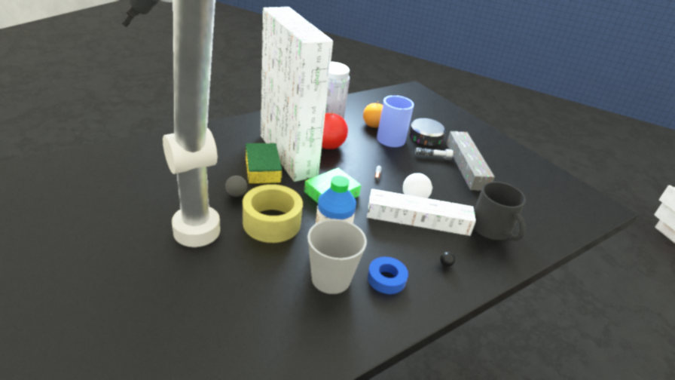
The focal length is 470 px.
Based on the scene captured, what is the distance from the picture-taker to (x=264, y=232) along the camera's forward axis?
0.799 metres

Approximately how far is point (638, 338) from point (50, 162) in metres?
1.998

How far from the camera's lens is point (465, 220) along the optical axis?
0.868m

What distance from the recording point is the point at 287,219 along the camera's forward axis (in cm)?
79.3

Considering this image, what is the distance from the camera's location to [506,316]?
1788 mm

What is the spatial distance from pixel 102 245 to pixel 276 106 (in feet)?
1.366

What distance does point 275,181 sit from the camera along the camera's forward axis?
0.948 metres

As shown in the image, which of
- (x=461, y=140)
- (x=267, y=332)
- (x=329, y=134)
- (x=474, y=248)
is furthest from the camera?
(x=461, y=140)

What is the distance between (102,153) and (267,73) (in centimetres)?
37.5

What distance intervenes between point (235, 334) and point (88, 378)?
0.185 m

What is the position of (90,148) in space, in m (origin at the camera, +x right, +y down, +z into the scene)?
(-0.511, -0.085, 0.974)

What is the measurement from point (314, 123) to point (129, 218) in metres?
0.373

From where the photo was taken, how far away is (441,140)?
1.147m

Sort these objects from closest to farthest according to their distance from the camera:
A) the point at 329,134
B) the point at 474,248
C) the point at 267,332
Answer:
the point at 267,332
the point at 474,248
the point at 329,134

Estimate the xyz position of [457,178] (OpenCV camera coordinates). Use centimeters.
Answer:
(26.6, -2.6, 104.3)

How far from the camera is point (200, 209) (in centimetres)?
75.7

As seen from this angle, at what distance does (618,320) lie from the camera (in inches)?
72.19

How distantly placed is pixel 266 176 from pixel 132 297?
34.7 cm

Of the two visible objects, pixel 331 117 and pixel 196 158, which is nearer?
pixel 196 158

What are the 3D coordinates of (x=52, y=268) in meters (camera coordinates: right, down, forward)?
(-0.433, 0.118, 0.714)

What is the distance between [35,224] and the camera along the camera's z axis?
78.3cm

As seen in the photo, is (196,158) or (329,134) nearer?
(196,158)

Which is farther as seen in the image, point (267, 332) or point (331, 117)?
point (331, 117)
